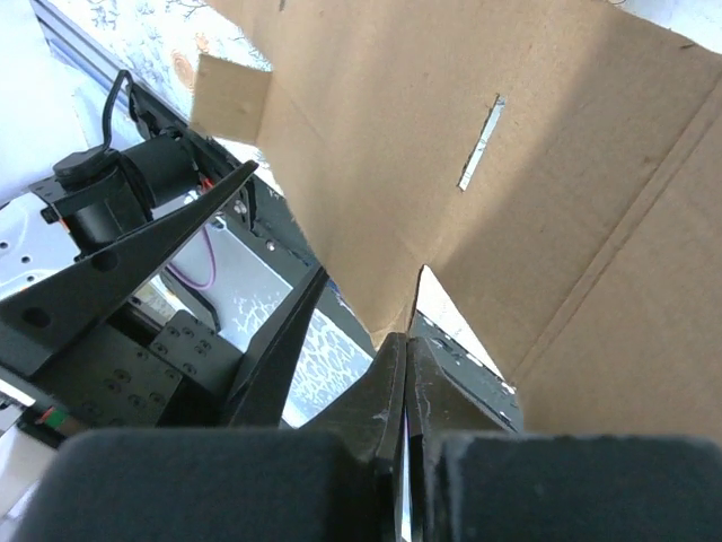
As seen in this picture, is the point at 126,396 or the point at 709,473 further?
the point at 126,396

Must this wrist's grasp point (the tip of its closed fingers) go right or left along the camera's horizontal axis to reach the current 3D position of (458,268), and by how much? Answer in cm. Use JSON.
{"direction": "right", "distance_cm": 1.9}

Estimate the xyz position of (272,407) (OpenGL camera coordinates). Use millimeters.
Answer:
(-36, -56, -204)

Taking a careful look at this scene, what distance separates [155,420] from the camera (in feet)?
0.607

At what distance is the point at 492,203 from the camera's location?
0.498 ft

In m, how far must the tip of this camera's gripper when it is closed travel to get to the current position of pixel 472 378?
0.280

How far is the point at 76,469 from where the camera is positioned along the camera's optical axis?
1.33 inches

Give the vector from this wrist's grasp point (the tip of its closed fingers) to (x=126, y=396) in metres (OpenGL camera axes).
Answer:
(-0.098, -0.025, -0.035)

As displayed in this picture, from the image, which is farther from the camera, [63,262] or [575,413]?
[63,262]

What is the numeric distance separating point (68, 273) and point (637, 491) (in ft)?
0.625

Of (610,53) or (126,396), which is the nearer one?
(610,53)

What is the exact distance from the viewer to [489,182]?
0.499ft

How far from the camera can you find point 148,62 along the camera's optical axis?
499 millimetres

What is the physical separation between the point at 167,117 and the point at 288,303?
370mm

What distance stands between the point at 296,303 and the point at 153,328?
68 millimetres

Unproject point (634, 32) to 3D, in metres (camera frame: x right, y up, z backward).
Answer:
(0.067, 0.058, -0.113)

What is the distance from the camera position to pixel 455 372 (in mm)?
419

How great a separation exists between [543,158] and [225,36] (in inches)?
12.97

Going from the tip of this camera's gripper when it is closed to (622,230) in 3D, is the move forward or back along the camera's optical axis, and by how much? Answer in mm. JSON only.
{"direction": "back", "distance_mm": 30}

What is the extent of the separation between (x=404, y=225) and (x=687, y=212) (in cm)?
9.8

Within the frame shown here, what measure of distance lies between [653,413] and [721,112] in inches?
2.78

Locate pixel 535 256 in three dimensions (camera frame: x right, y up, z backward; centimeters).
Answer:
(5.2, 0.4, -14.1)

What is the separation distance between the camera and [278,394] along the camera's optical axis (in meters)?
0.208

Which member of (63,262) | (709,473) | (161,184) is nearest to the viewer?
(709,473)

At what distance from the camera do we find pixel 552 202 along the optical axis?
13.5 centimetres

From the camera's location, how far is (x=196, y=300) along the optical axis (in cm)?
83.3

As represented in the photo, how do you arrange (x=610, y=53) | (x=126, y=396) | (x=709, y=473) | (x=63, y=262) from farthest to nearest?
1. (x=63, y=262)
2. (x=126, y=396)
3. (x=610, y=53)
4. (x=709, y=473)
